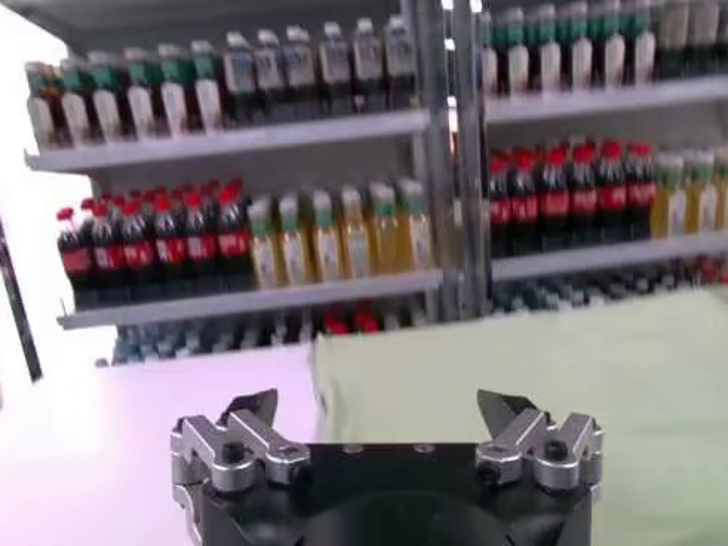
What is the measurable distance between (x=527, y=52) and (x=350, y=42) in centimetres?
39.7

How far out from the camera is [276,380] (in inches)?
20.40

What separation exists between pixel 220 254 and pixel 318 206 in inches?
9.88

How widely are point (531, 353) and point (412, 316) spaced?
0.78 metres

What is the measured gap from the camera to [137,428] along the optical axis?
1.479 feet

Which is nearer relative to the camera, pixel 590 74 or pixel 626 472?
pixel 626 472

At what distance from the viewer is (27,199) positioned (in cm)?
162.3

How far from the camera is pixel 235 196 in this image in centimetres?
113.1

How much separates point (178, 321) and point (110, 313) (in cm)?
27.1

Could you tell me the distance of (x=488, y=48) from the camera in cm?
110.0

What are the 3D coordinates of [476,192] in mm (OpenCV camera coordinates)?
(229, -164, 1009)

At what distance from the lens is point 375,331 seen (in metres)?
1.17

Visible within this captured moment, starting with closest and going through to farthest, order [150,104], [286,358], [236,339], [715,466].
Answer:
[715,466] < [286,358] < [150,104] < [236,339]

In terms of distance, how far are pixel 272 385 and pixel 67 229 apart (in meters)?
0.84

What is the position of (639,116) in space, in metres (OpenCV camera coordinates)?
(0.813, -0.461, 1.469)

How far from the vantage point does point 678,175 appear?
1.17 metres

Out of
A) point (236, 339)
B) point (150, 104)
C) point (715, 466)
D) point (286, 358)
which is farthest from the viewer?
point (236, 339)

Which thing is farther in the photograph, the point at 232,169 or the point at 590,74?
the point at 232,169

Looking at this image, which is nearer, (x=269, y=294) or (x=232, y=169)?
(x=269, y=294)

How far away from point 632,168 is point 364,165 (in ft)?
2.24

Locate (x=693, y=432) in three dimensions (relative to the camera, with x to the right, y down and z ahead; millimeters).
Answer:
(254, 123, 381)

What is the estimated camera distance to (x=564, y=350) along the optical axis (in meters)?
0.53

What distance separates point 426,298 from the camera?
4.409ft
